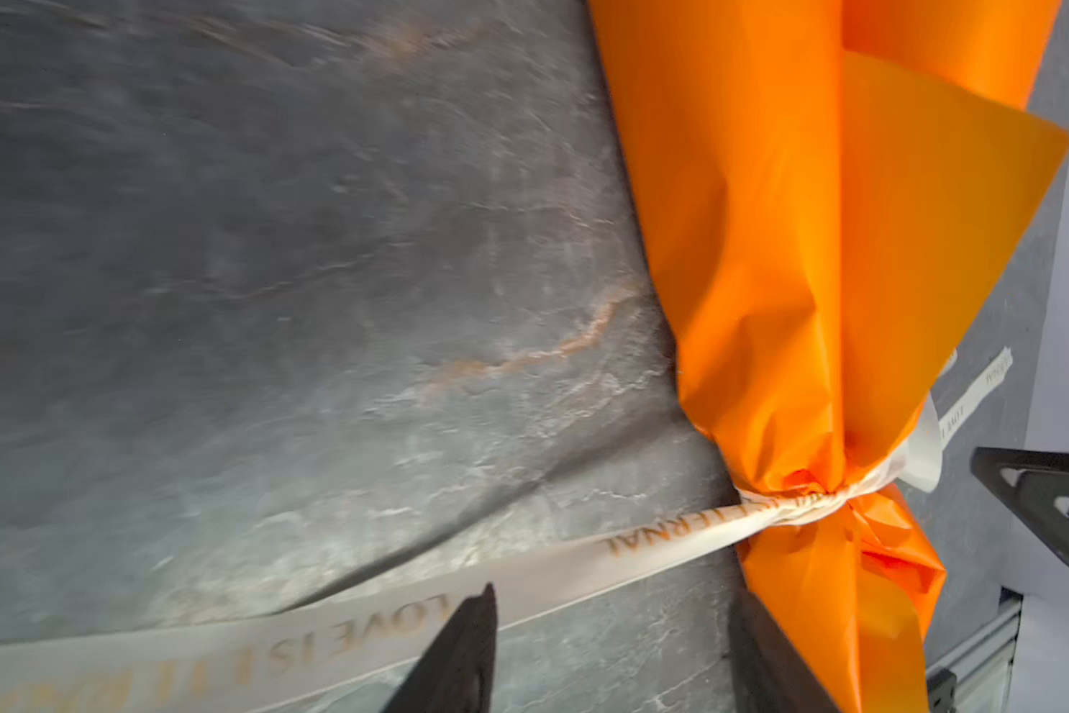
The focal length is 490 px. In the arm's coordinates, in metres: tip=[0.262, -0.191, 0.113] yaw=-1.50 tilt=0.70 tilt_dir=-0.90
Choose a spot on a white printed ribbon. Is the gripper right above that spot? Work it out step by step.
White printed ribbon: at (800, 504)
Spot straight below the gripper: (438, 480)
Gap right in the image ≈ 0.132 m
Gap up in the image ≈ -0.020 m
Image right, in the arm's axes = (cos(yaw), sin(yaw)) = (cos(-1.50), sin(-1.50)) = (0.071, -0.997)
Image up, in the arm's axes = (-sin(yaw), cos(yaw)) = (0.997, 0.071)
Move = gap right · image right + gap up · image up = 0.132 · (0.071, -0.997) + (-0.020) · (0.997, 0.071) = (-0.011, -0.133) m
Goal = tip + move = (0.262, -0.191) + (-0.011, -0.133) = (0.251, -0.324) m
Length of the move = √((-0.011)² + (-0.133)²) = 0.133 m
Lined up (within 0.02 m)? 0.133 ≥ 0.02, so no
